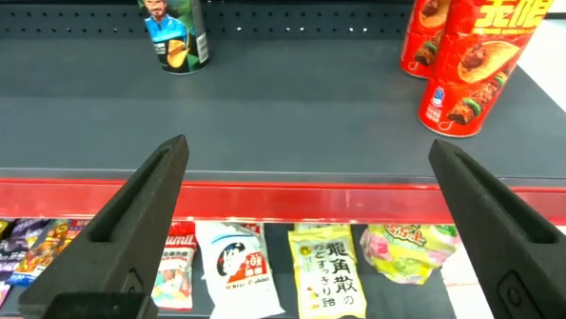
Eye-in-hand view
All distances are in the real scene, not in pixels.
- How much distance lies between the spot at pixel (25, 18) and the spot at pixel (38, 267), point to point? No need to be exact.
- 0.44 m
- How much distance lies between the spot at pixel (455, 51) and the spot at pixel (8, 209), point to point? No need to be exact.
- 0.43 m
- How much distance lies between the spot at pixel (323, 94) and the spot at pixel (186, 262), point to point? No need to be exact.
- 0.43 m
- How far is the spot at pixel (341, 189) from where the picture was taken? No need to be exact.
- 0.27 m
